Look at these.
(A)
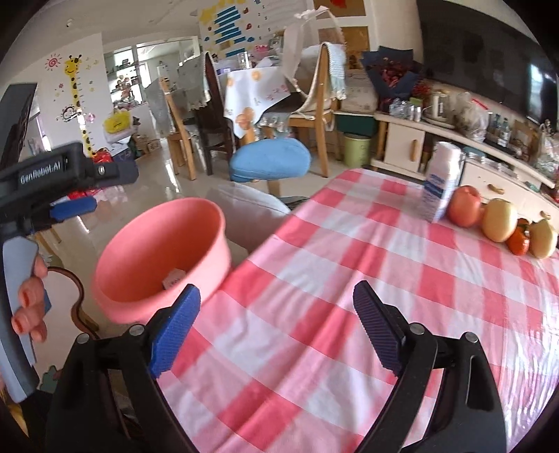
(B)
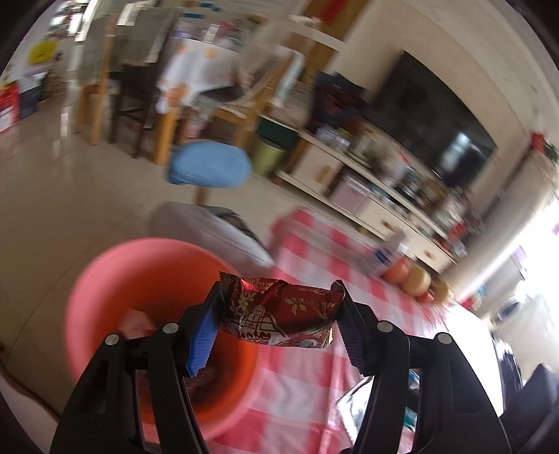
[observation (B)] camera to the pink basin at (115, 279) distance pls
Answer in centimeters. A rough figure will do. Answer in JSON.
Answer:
{"value_cm": 19}
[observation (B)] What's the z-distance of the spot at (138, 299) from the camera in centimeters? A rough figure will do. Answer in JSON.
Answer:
{"value_cm": 24}
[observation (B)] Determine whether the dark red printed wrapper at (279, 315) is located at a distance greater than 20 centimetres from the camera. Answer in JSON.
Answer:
{"value": false}
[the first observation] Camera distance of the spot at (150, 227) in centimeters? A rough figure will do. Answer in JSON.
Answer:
{"value_cm": 33}
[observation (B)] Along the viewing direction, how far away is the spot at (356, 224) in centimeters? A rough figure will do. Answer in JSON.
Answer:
{"value_cm": 165}
